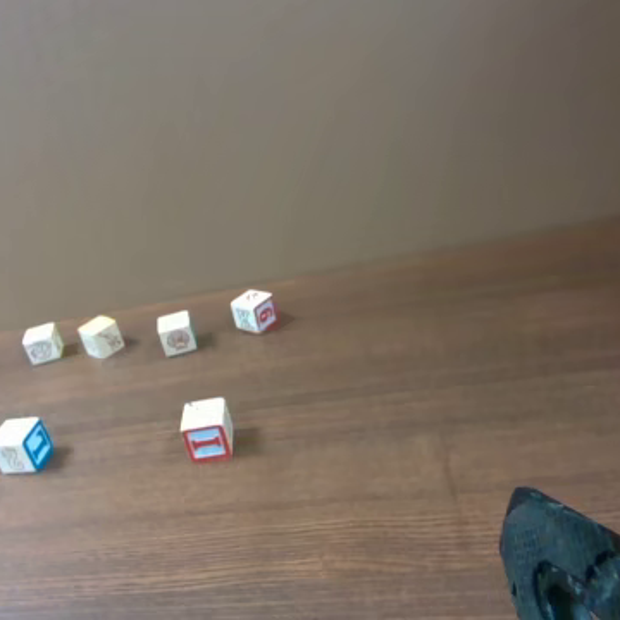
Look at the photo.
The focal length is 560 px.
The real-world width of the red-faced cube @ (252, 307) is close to 1.6 in.
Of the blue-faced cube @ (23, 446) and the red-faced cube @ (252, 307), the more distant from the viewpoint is the red-faced cube.
